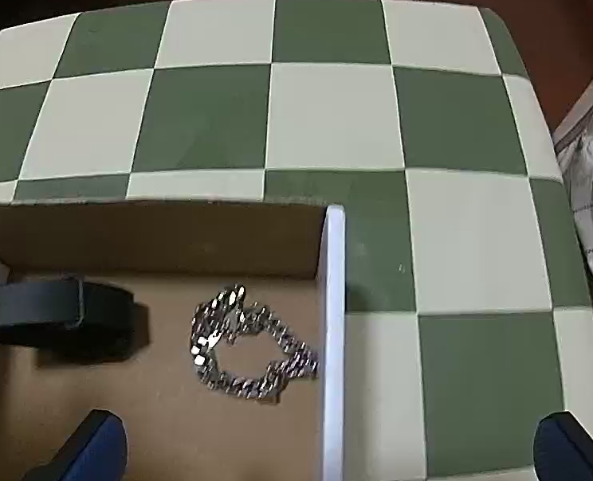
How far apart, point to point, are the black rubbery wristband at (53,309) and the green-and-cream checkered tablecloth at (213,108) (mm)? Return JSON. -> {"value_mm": 151}
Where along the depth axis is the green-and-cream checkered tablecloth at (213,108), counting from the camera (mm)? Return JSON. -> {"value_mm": 277}
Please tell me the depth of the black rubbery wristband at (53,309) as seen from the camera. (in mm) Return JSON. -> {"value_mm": 178}
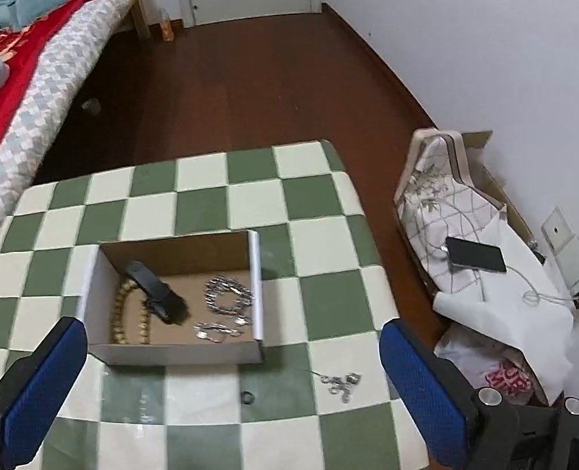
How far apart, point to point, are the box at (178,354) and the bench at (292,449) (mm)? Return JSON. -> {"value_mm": 143}
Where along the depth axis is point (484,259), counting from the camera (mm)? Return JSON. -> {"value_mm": 687}
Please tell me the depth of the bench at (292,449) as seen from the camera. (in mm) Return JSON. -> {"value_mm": 292}
